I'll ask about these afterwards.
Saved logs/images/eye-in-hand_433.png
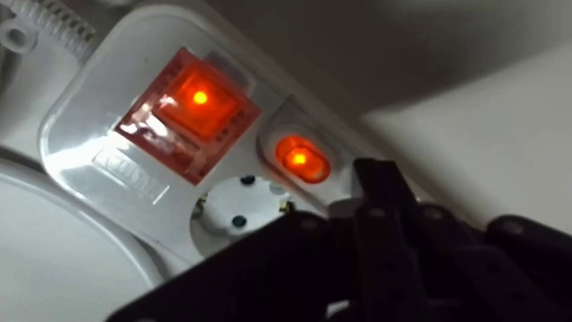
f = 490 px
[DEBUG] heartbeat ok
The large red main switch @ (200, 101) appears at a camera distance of sixteen centimetres.
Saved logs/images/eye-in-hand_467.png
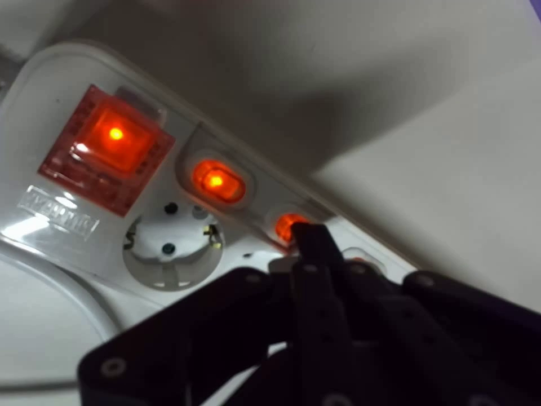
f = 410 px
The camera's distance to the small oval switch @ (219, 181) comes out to fifteen centimetres.
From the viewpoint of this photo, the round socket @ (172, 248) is eighteen centimetres away.
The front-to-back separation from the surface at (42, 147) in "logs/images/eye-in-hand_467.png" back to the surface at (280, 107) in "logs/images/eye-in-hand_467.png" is six centimetres.
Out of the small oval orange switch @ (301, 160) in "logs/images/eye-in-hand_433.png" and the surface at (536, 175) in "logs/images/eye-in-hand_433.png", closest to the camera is the small oval orange switch @ (301, 160) in "logs/images/eye-in-hand_433.png".
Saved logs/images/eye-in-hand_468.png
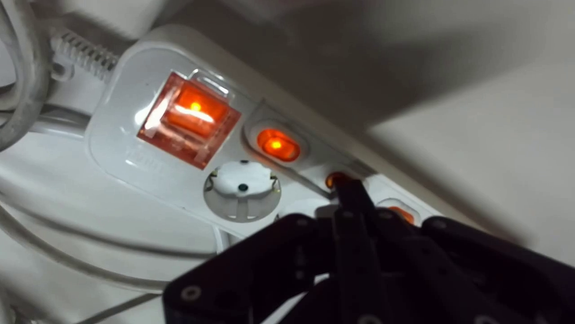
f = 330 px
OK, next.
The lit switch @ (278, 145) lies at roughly fifteen centimetres from the camera.
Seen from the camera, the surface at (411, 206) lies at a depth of eighteen centimetres.
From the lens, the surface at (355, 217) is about thirteen centimetres away.
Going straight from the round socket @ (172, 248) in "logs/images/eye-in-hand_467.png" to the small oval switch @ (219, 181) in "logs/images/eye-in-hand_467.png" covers four centimetres.
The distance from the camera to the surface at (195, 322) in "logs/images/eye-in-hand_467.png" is ten centimetres.
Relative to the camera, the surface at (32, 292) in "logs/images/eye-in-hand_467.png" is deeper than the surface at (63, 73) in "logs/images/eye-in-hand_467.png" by six centimetres.
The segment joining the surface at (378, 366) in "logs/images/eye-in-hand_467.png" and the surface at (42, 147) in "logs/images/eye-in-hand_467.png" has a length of twelve centimetres.
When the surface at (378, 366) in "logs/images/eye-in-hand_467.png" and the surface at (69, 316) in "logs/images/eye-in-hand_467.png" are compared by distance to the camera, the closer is the surface at (378, 366) in "logs/images/eye-in-hand_467.png".
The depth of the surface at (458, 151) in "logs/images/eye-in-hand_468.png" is twenty-one centimetres.
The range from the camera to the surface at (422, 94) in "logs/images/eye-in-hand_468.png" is nineteen centimetres.
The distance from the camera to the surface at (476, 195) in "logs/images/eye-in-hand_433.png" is twenty-three centimetres.
